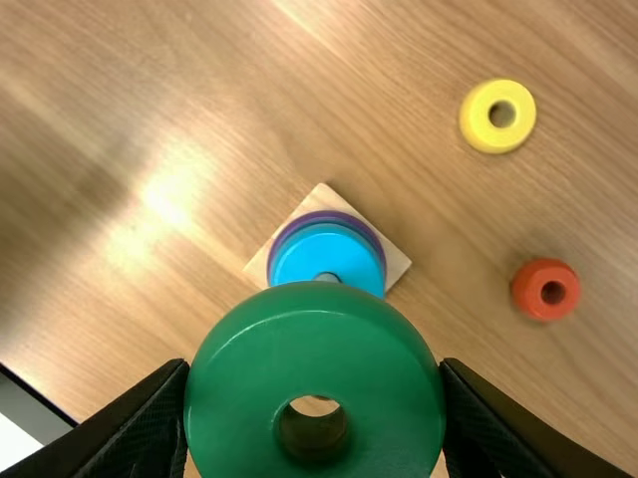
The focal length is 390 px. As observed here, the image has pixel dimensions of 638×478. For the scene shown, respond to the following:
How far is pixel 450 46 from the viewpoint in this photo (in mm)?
264

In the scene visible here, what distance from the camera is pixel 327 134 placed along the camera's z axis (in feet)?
0.898

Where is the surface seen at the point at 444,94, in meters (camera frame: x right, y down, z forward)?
(0.092, -0.102, 0.268)

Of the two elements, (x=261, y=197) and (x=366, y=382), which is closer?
(x=366, y=382)

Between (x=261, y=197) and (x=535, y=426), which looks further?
(x=261, y=197)

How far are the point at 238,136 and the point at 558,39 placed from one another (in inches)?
9.06

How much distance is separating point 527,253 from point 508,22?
16.1 centimetres

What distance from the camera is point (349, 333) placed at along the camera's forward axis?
79 mm

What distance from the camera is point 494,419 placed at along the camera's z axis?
6.5cm

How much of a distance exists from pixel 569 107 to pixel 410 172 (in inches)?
4.68

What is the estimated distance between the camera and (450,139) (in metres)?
0.272

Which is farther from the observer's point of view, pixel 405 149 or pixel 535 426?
pixel 405 149

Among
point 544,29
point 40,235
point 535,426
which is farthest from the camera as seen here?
point 40,235

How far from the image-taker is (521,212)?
27.6 centimetres

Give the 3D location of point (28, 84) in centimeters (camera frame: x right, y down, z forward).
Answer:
(-20.4, -11.3, 27.5)

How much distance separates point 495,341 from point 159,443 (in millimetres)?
271

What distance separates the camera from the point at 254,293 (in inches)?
11.30

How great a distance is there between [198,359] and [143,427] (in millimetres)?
17

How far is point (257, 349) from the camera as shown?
79mm

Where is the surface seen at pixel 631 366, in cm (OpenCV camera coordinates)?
(24.0, 9.5, 28.8)

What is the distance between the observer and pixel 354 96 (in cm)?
27.0

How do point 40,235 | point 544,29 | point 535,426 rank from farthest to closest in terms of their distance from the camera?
point 40,235 > point 544,29 > point 535,426

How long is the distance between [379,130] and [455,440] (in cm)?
22.4
